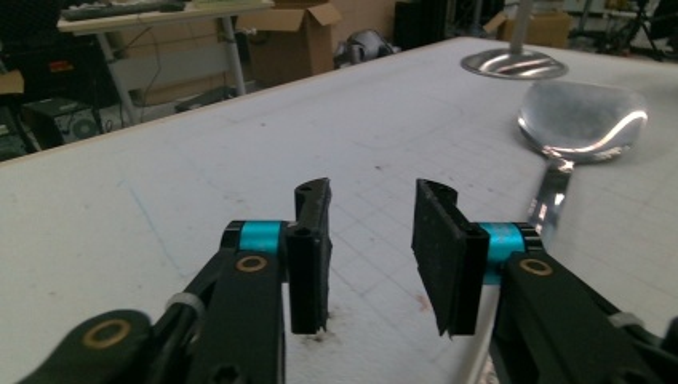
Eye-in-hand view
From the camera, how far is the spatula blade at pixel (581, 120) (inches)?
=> 11.8 inches
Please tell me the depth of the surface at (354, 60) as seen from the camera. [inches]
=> 101.8 inches
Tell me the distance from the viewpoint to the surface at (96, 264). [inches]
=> 8.4 inches
